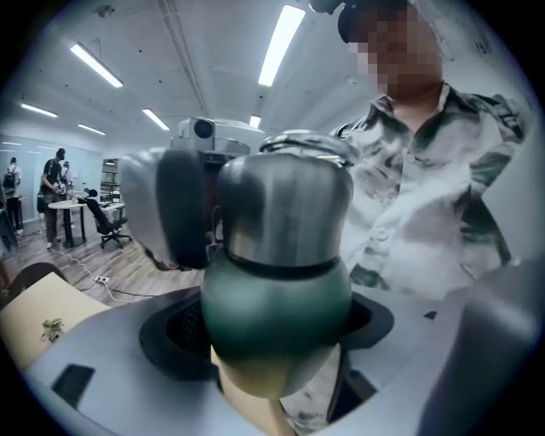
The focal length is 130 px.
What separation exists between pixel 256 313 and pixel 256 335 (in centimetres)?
1.8

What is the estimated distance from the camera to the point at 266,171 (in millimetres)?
70

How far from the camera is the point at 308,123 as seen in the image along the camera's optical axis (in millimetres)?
2852

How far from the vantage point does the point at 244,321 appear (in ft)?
0.22

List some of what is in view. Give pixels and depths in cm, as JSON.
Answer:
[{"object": "green cup", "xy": [277, 312], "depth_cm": 6.8}]

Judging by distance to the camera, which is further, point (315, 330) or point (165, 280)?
point (165, 280)

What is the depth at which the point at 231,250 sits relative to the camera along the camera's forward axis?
0.09m

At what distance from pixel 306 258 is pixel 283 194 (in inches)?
1.65

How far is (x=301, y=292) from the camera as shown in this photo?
7.2 cm

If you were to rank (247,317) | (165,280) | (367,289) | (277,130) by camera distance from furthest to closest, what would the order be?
1. (277,130)
2. (165,280)
3. (367,289)
4. (247,317)

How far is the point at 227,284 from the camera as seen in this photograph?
0.252 feet

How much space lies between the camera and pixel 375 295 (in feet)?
0.25

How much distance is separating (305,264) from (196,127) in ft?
0.47

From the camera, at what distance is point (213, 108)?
283.4 centimetres

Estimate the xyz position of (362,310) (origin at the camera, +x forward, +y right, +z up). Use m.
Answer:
(0.072, 0.068, -0.067)

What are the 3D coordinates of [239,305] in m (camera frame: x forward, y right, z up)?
(0.070, -0.020, -0.053)

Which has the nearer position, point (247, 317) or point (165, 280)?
point (247, 317)

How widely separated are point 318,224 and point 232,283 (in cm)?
6.7
